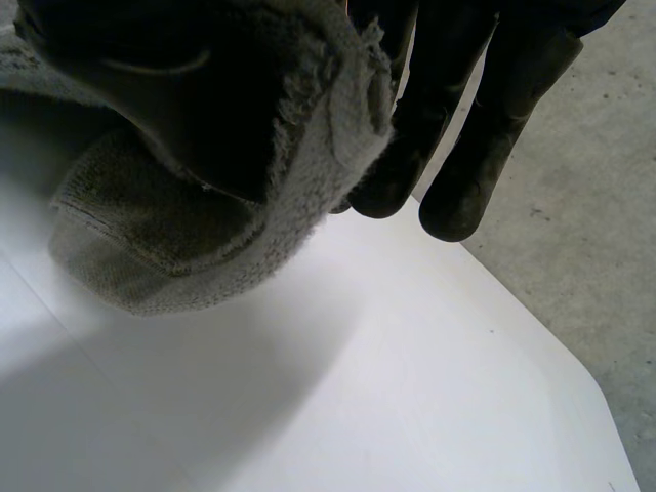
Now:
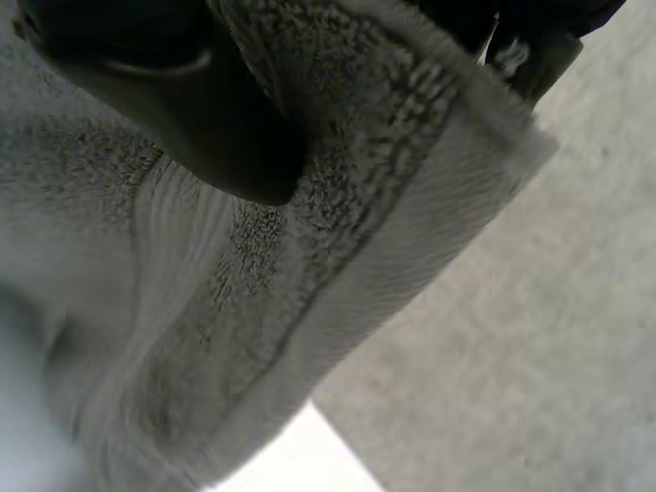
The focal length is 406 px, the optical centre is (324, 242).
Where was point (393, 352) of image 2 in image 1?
[560, 171]
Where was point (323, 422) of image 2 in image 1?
[474, 260]
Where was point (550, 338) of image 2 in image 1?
out of view
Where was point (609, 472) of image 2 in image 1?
out of view
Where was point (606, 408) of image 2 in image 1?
out of view
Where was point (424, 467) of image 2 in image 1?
[599, 301]
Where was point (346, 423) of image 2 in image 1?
[500, 260]
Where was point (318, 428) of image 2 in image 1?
[471, 263]
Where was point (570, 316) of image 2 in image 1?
out of view
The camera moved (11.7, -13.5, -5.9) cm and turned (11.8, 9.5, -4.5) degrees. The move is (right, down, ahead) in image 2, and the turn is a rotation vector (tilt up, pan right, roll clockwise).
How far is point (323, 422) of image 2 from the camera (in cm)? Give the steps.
Same point in image 1: (474, 260)
Lens distortion: small
Without the rotation = (474, 260) rotated by (-11.8, -9.5, 4.5) degrees = (400, 352)
Disparity in x = 400 - 323 = 77 px
Pixels from centre = 400 - 324 = 76 px
Depth = (focal length * move right - pixels from centre * move ahead) / disparity = (406 * 11.7 - 76 * (-5.9)) / 77 = (4750.2 - (-448.4)) / 77 = 5198.6 / 77 = 67.5 cm
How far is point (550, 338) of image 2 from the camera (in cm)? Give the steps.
Same point in image 1: out of view, so can't triangulate
Estimated depth: about 59.5 cm
